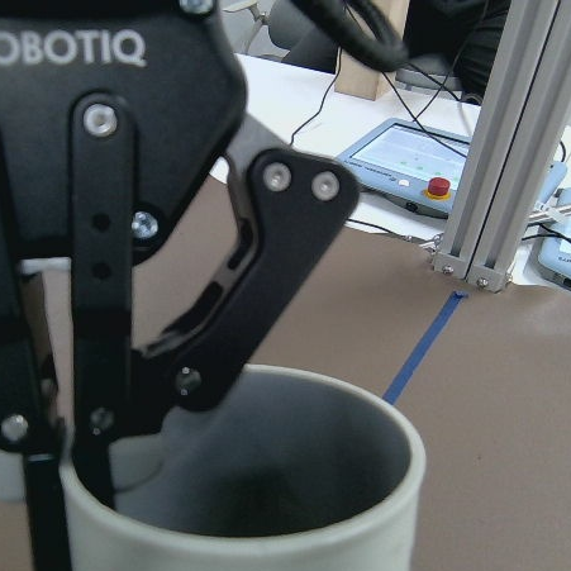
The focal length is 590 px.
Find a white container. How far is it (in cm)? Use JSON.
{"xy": [304, 465], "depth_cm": 16.3}
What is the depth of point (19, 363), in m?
0.117
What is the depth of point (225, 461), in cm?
16.4
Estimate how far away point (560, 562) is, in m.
0.355
